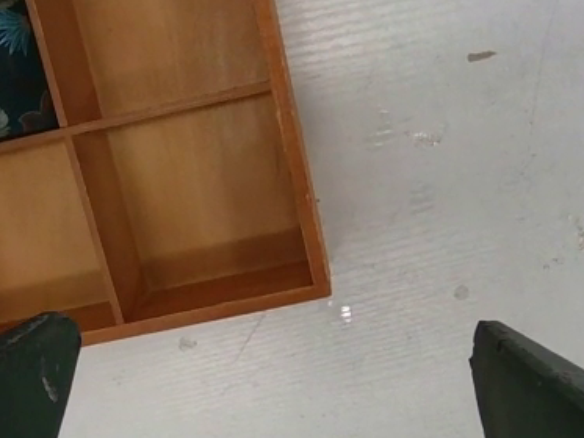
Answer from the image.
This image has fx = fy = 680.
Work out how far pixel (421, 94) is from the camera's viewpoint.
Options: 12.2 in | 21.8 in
12.2 in
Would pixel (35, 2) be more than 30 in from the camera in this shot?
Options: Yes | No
No
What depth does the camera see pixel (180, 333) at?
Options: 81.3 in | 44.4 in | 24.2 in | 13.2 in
13.2 in
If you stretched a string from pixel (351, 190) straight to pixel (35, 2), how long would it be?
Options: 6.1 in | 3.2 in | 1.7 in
6.1 in
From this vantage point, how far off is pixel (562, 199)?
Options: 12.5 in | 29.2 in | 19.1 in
12.5 in
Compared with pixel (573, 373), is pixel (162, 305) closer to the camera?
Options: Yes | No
No
